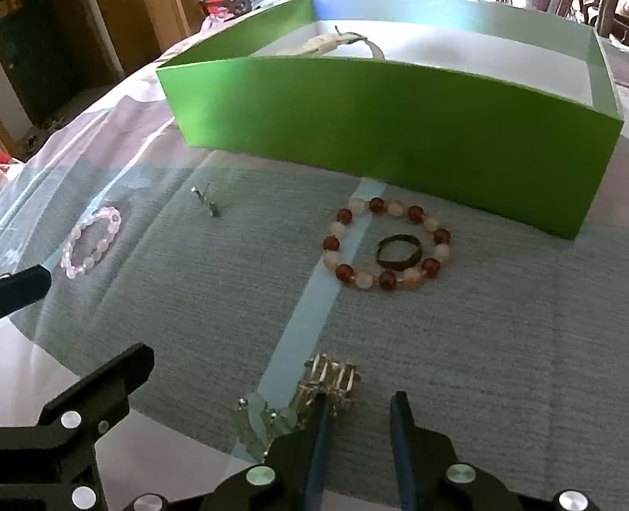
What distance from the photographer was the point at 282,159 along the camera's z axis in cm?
23.4

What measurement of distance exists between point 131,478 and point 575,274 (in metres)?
0.219

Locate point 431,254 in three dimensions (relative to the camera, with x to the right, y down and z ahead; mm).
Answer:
(53, -1, 165)

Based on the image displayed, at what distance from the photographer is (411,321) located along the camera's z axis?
5.71 inches

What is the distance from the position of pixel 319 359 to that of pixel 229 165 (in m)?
0.164

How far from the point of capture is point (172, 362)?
0.154 meters

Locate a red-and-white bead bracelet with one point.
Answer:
[388,250]

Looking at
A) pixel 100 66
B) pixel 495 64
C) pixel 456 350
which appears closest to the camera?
pixel 456 350

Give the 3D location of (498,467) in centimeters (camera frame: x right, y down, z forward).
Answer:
(6.2, 7.1, 10.0)

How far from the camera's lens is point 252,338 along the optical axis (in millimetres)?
155

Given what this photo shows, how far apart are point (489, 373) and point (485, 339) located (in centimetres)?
1.5

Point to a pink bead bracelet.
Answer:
(91, 240)

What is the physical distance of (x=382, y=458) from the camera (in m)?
0.113

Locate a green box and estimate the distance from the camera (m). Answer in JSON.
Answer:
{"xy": [396, 140], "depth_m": 0.176}

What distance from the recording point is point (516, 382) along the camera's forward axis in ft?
0.391

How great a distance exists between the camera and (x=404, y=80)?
5.79 inches

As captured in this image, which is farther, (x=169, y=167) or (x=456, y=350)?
(x=169, y=167)

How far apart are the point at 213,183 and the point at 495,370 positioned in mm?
196

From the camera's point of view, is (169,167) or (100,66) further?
(100,66)

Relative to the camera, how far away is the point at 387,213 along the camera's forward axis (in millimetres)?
187
